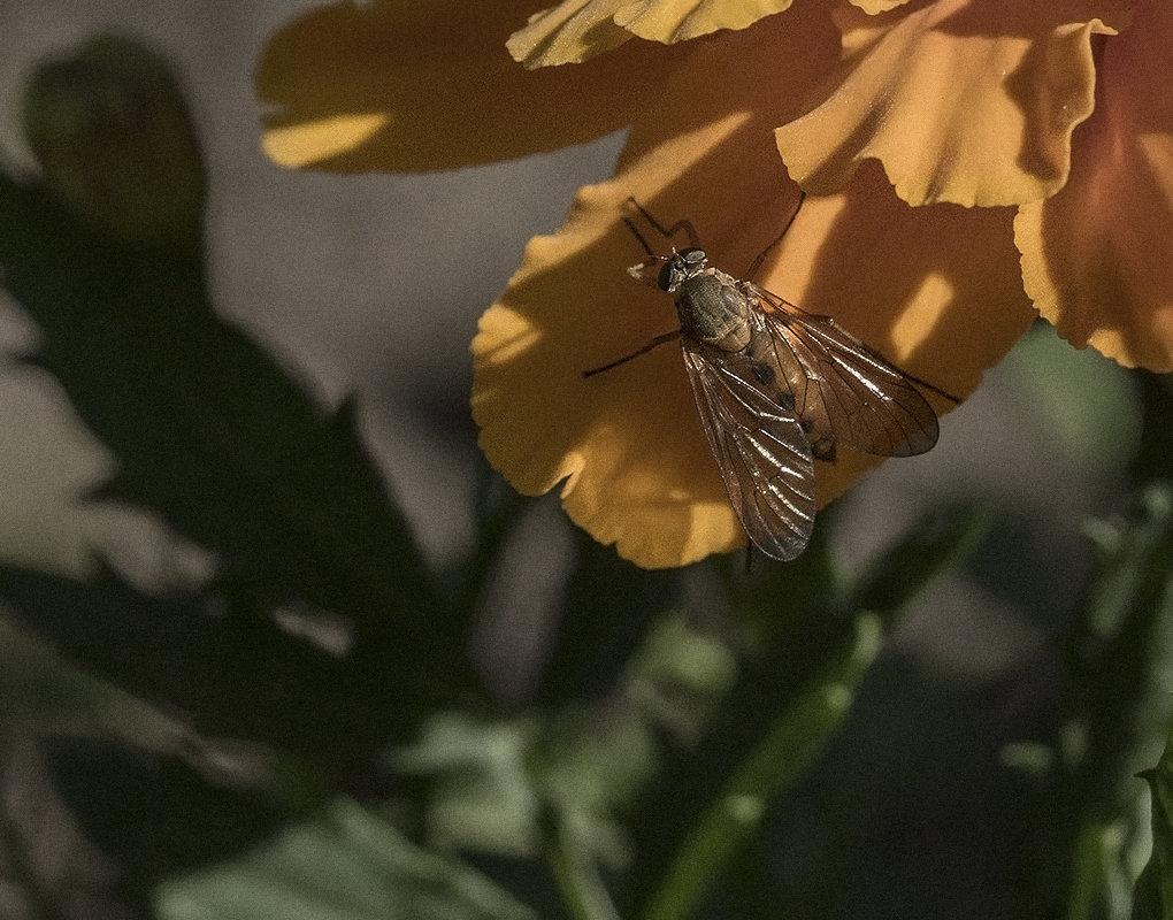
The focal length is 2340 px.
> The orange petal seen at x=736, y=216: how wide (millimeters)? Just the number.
18
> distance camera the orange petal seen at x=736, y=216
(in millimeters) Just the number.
87
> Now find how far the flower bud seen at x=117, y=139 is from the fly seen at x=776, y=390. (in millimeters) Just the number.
30
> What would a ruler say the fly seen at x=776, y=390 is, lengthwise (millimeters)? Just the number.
13
